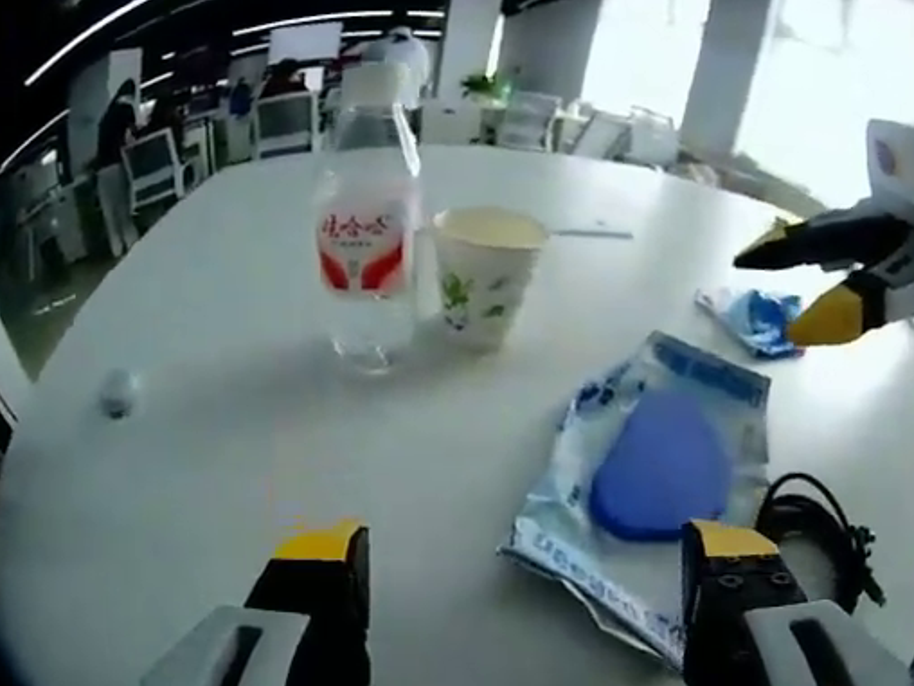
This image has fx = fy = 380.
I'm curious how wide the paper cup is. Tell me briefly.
5.6 centimeters, roughly.

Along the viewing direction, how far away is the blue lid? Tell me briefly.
Estimated at 18.7 centimeters.

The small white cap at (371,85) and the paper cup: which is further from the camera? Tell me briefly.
The paper cup, I'd say.

